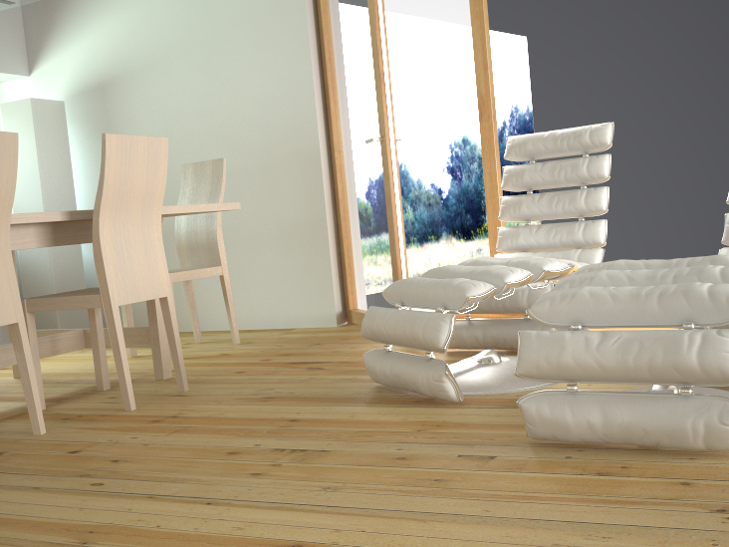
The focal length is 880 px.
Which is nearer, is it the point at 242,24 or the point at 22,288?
the point at 242,24

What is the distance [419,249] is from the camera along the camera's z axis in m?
26.4

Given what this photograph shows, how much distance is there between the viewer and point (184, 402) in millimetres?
3342

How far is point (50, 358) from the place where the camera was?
16.4 ft

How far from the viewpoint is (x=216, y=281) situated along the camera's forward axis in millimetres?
5548

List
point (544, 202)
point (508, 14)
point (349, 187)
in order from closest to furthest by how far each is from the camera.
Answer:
point (544, 202) < point (508, 14) < point (349, 187)

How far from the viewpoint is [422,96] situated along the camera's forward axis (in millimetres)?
26708

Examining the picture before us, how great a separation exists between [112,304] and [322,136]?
222cm

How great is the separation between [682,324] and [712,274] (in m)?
0.21

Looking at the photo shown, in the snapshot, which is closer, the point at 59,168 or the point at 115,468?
the point at 115,468

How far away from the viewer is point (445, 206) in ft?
90.0

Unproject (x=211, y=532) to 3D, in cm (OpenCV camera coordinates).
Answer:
(-32, 55, 187)

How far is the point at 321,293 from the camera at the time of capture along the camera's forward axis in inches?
206

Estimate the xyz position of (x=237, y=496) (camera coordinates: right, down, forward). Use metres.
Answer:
(-0.30, 0.53, 2.10)

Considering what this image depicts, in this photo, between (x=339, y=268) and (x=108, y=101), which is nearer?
(x=339, y=268)

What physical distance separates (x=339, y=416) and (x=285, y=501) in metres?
0.82

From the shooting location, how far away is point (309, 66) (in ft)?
16.8

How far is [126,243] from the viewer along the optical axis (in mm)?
3374

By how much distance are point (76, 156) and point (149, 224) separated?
2.75 metres

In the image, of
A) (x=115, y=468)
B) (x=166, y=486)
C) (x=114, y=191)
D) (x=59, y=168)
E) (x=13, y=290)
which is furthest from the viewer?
(x=59, y=168)

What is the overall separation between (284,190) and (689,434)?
3571 mm

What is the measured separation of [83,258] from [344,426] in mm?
3836

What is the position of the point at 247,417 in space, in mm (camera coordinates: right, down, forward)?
(-392, 484, 2960)
